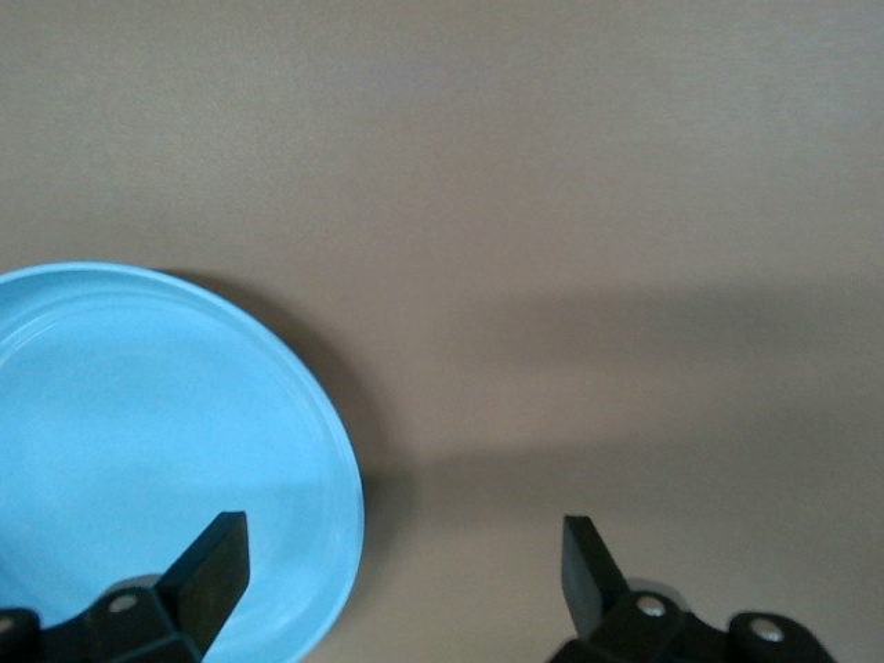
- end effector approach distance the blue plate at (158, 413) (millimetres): 68
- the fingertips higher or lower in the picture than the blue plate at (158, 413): lower
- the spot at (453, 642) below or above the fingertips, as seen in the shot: below
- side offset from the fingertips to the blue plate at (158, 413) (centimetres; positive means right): -11.2
